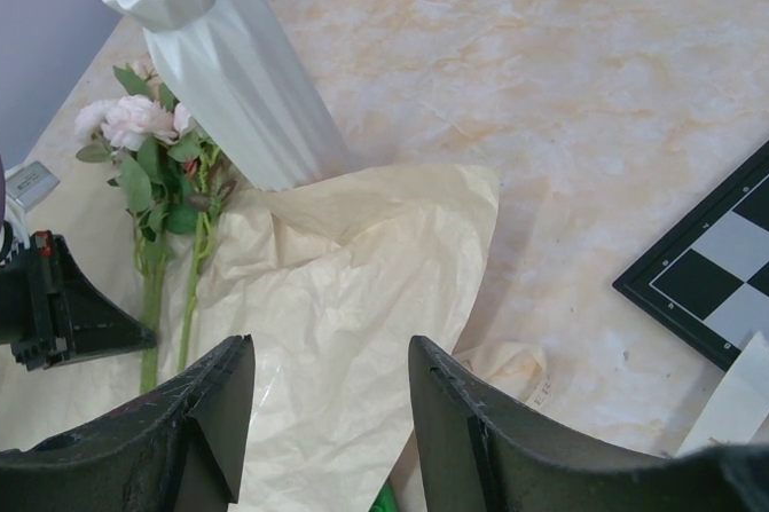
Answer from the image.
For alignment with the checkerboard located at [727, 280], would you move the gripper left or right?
right

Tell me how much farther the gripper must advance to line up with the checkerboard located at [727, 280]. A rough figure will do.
approximately 11 cm

